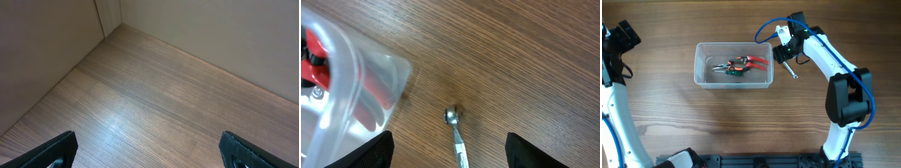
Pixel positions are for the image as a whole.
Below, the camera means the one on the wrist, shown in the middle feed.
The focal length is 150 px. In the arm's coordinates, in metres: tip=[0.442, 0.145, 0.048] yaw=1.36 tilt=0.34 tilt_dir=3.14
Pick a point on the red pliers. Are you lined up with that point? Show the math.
Red pliers: at (312, 46)
Where the gripper would land: (453, 112)
Error right in the picture ≈ -0.123 m
Error up in the picture ≈ 0.063 m
Picture right, in the arm's axes = (cos(yaw), sin(yaw)) = (cos(1.36), sin(1.36)) = (0.209, 0.978)
Picture up, in the arm's axes = (-sin(yaw), cos(yaw)) = (-0.978, 0.209)
Move = error right · picture right + error up · picture up = -0.123 · (0.209, 0.978) + 0.063 · (-0.978, 0.209) = (-0.087, -0.107) m
Target = tip + move = (0.442, 0.145) + (-0.087, -0.107) = (0.355, 0.038) m
Distance to move = √((-0.087)² + (-0.107)²) = 0.138 m
Lined up (within 0.02 m)? 0.138 ≥ 0.02, so no
